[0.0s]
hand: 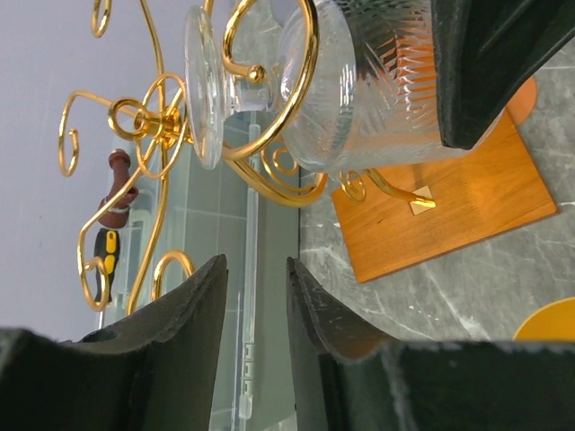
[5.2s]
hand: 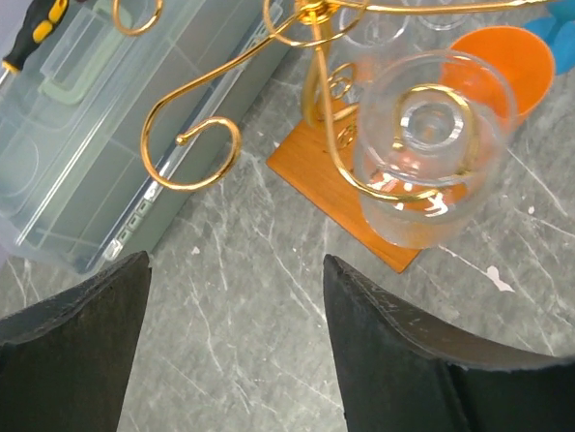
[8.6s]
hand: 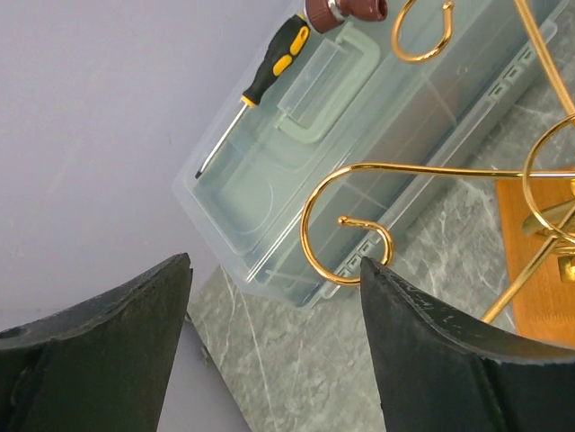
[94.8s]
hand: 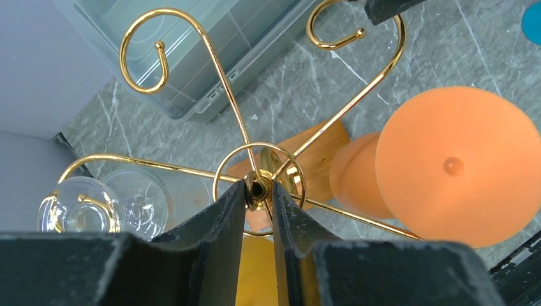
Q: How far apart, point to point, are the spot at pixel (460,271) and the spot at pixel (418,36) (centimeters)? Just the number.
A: 52.8
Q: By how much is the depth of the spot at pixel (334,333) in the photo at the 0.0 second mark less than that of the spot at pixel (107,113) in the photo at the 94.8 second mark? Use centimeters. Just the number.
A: 47.9
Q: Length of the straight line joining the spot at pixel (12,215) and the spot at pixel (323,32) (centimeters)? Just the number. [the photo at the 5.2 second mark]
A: 34.1
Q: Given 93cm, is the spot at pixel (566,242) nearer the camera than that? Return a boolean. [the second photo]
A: True
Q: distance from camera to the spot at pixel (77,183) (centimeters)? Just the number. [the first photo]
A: 55.5
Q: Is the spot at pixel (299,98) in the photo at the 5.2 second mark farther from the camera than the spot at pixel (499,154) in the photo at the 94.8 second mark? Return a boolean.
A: True
